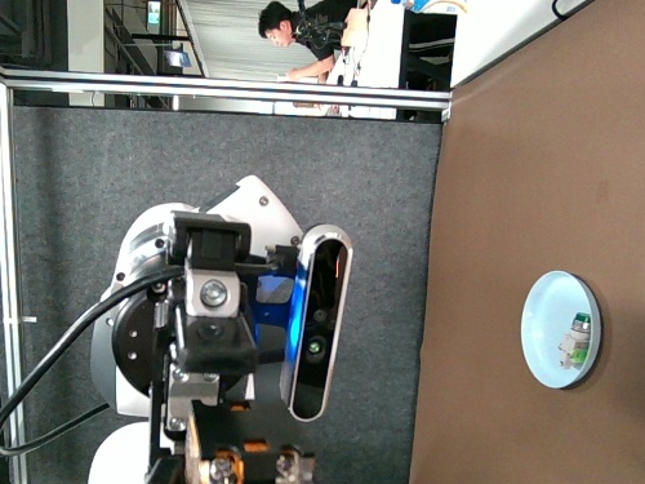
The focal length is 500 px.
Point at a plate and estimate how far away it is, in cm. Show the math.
Location: (559, 296)
Endpoints: (561, 271), (561, 387)
Size in the image = 387 - 271 = 116 px
True size ≈ 18.1 cm
Depth = focal length · true size / size in the image = 500 · 18.1 / 116 = 78.0 cm
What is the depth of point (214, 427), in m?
0.140
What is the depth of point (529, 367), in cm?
85.2
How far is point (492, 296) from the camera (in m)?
1.040
